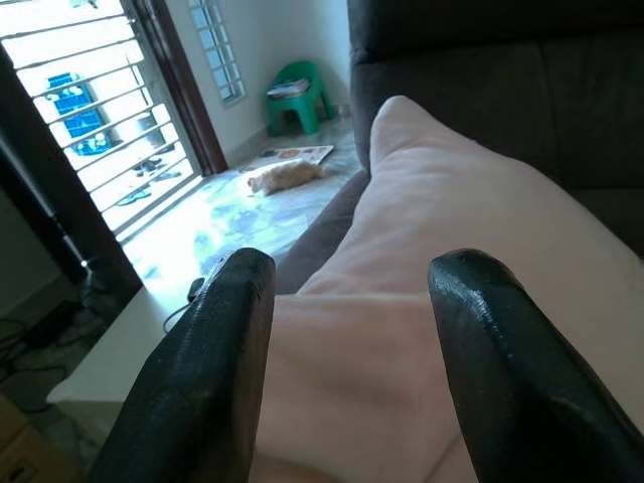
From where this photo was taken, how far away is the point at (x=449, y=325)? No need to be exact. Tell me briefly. The depth at the point at (x=449, y=325) is 9 centimetres.
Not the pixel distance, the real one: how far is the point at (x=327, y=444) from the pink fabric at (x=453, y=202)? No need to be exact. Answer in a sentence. The direct distance between the point at (x=327, y=444) and the pink fabric at (x=453, y=202) works out to 18 centimetres.
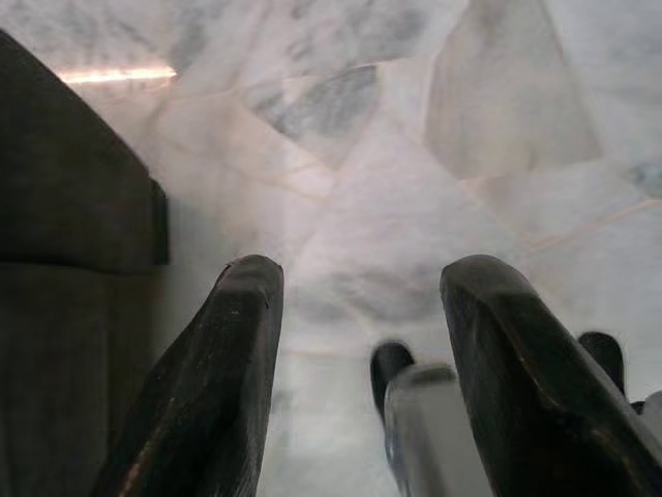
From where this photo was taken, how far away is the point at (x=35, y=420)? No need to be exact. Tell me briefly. The depth at the point at (x=35, y=420) is 33 centimetres.
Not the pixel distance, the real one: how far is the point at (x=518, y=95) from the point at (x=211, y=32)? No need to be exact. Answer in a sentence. The direct distance between the point at (x=518, y=95) and the point at (x=211, y=32) works out to 54 centimetres.
